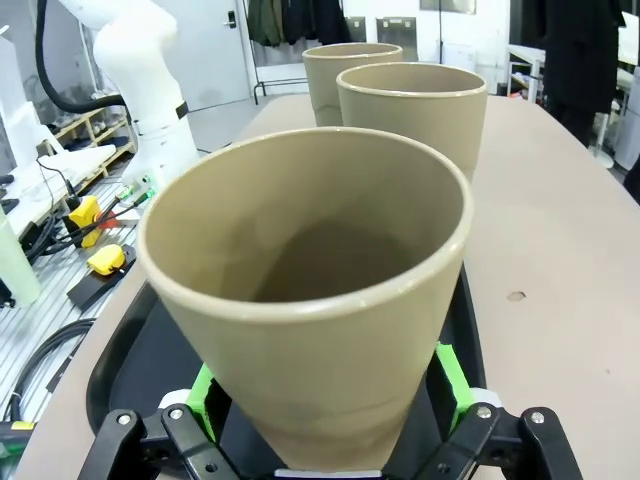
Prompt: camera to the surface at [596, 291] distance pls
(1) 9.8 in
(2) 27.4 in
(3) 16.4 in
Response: (1) 9.8 in

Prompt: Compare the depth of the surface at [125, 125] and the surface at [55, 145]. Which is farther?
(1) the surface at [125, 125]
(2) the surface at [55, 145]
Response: (1) the surface at [125, 125]

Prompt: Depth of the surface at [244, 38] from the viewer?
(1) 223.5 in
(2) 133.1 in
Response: (2) 133.1 in

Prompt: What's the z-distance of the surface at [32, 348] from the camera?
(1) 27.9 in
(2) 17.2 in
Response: (2) 17.2 in

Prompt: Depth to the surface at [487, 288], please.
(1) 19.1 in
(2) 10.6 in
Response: (2) 10.6 in

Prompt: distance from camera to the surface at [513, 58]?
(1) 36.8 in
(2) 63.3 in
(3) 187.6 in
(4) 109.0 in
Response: (4) 109.0 in

